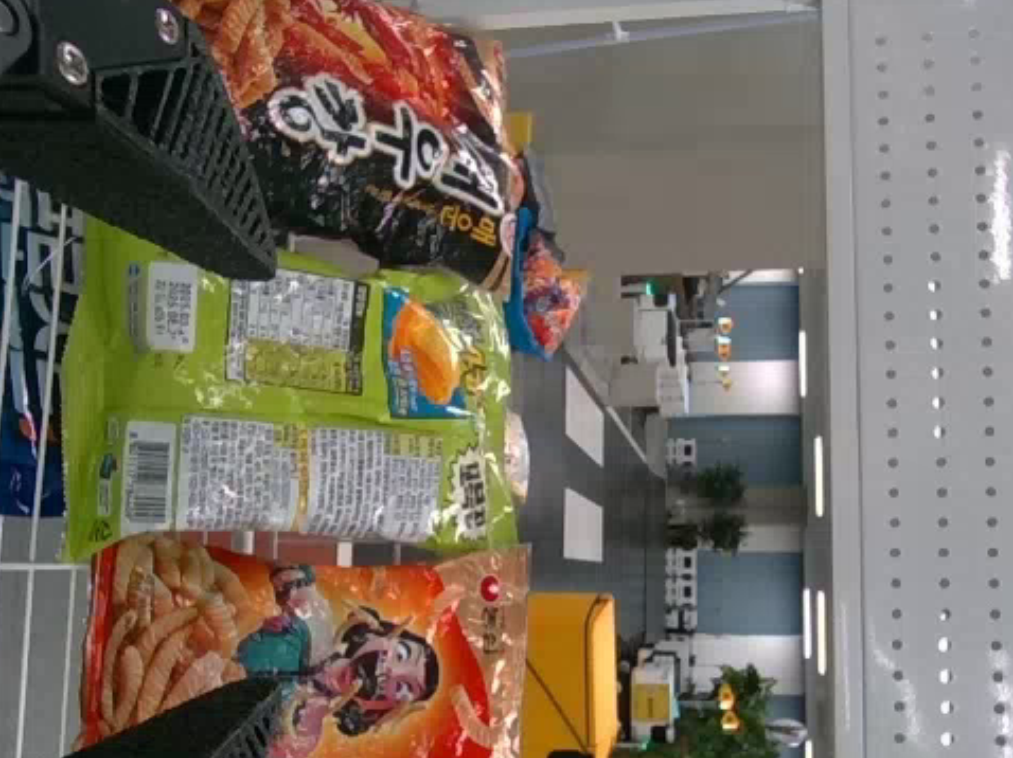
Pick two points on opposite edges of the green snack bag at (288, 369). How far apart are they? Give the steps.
Physical size ≈ 13.3 cm
Edges: (286, 256), (291, 531)
Size in pixels = √((291 - 286)² + (531 - 256)²) = 275 px
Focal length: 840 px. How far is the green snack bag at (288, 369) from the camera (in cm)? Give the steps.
Distance = focal length · physical size / size in pixels = 840 · 13.3 / 275 = 40.6 cm
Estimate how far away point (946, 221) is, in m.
0.444
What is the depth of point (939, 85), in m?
0.456
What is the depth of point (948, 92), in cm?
45.5
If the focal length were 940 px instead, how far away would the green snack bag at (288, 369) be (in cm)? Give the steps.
Distance = focal length · physical size / size in pixels = 940 · 13.3 / 275 = 45.5 cm
